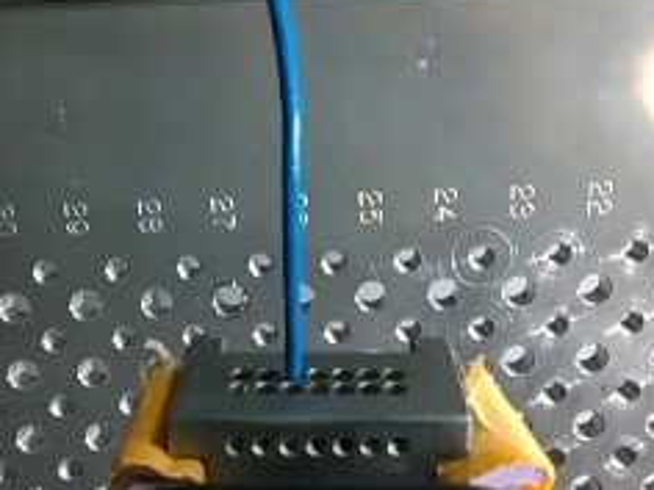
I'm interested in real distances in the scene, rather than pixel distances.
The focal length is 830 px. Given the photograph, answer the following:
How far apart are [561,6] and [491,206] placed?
0.052 meters

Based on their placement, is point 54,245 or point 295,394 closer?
point 295,394

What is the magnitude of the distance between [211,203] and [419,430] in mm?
128

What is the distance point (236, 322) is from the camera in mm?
232

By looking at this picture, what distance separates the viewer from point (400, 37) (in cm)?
21.5

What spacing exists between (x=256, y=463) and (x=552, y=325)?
0.144 metres

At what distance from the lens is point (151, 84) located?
218mm

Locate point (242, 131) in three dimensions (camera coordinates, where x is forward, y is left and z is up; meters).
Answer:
(0.220, 0.022, 0.030)

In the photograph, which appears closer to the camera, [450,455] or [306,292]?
[450,455]

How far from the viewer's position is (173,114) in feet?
0.721

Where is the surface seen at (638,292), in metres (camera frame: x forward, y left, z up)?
(0.230, -0.085, -0.013)

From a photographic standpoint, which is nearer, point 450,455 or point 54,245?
point 450,455

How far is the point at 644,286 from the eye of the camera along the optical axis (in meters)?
0.229

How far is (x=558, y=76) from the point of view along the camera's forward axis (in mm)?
217

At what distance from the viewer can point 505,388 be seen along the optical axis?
236 mm

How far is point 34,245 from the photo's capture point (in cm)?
22.8
